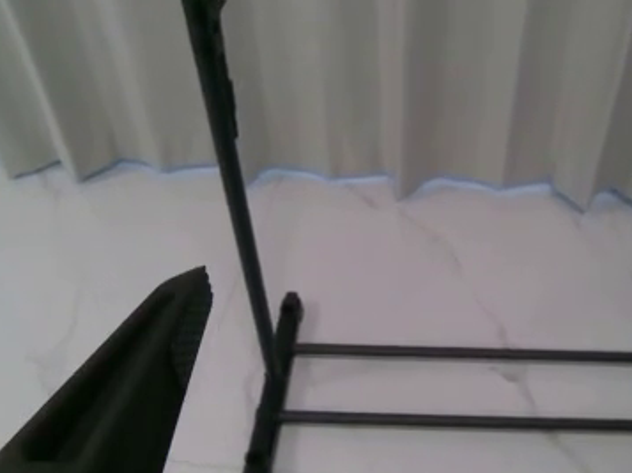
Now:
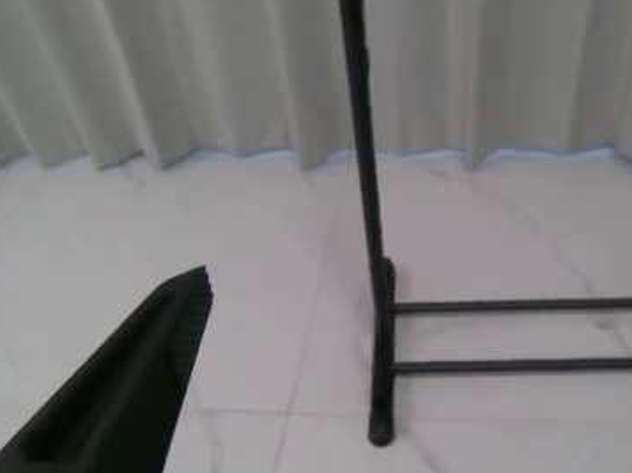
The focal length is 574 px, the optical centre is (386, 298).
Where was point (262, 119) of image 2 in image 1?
[187, 134]
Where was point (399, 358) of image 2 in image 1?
[289, 405]
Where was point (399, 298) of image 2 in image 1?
[302, 338]
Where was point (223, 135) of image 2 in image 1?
[145, 147]
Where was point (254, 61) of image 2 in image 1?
[176, 73]
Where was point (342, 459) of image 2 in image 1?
out of view
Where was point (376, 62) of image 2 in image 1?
[304, 82]
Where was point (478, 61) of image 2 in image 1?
[408, 87]
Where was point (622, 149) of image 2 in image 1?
[558, 185]
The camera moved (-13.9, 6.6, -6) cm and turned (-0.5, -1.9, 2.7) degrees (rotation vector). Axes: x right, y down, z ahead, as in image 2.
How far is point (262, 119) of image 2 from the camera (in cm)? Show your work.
Match in image 1: (187, 134)
Lens distortion: small
With the camera's turn undone = (187, 134) rotated by (0.5, 1.9, -2.7) degrees = (200, 139)
Parallax in x = 200 - 262 = -62 px
Pixels from centre = 200 - 386 = -186 px
Depth = (focal length × move right - pixels from centre × move ahead) / parallax = (574 × (-13.9) - (-186) × (-6)) / (-62) = (-7978.6 - 1116) / (-62) = -9094.6 / (-62) = 146.7 cm
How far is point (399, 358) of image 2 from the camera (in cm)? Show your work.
Match in image 1: (289, 405)
Lens distortion: small
With the camera's turn undone = (289, 405) rotated by (0.5, 1.9, -2.7) degrees = (314, 403)
Parallax in x = 314 - 399 = -85 px
Pixels from centre = 314 - 386 = -72 px
Depth = (focal length × move right - pixels from centre × move ahead) / parallax = (574 × (-13.9) - (-72) × (-6)) / (-85) = (-7978.6 - 432) / (-85) = -8410.6 / (-85) = 98.9 cm
